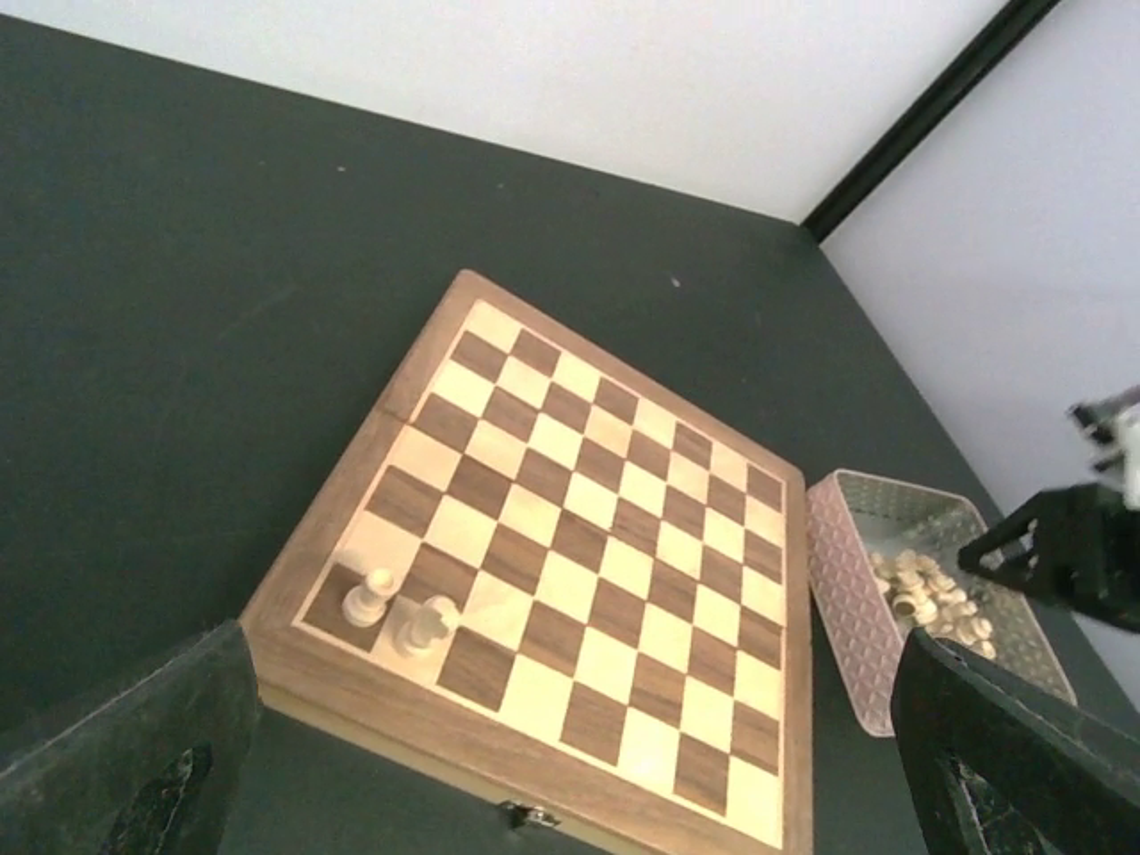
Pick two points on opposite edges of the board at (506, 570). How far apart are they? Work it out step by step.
Actual size ≈ 28.3 cm
Edges: (336, 467), (810, 755)
Size in the image = √((810 - 336)² + (755 - 467)²) = 555 px
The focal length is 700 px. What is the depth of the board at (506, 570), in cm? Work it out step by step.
Depth = focal length · actual size / size in the image = 700 · 28.3 / 555 = 35.7 cm
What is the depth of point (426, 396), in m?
0.373
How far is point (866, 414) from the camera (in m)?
0.666
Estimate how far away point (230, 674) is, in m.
0.089
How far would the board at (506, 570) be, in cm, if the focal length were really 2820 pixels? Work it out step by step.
Depth = focal length · actual size / size in the image = 2820 · 28.3 / 555 = 143.8 cm
